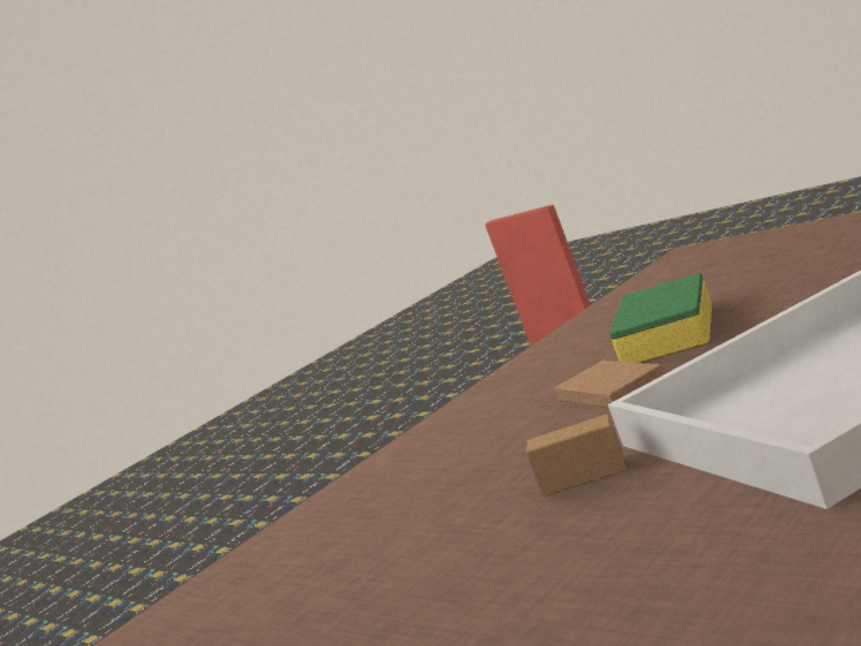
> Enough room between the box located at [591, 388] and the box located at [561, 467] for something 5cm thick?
yes
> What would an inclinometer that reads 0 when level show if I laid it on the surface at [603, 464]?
90°
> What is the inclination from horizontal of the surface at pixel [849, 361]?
0°
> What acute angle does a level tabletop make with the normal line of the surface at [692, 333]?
0°
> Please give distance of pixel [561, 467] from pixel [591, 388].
14cm
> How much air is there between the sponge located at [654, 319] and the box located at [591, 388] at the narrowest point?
1cm
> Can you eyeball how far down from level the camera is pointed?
11°
